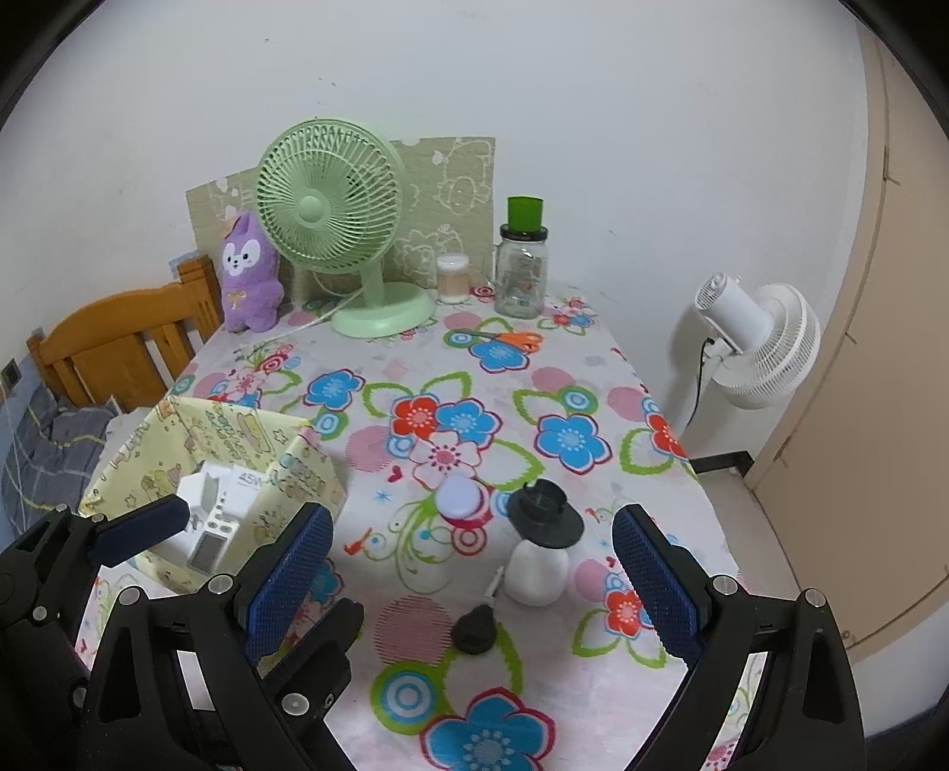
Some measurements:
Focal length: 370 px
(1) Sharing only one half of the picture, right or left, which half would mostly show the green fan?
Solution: left
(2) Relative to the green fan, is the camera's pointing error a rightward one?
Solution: yes
